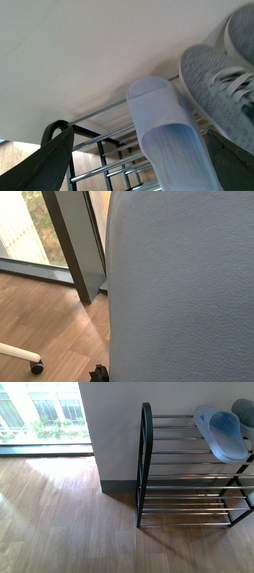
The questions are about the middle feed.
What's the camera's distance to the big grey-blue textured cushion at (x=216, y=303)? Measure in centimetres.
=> That's 6.4 cm.
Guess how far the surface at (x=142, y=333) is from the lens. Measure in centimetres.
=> Estimated at 7.2 cm.
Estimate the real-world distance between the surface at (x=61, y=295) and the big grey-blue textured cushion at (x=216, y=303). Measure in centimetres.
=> They're about 125.8 cm apart.
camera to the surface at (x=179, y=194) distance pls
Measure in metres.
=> Close to 0.074 m.
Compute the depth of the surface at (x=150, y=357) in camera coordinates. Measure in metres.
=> It's roughly 0.069 m from the lens.
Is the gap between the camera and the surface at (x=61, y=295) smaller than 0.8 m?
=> no
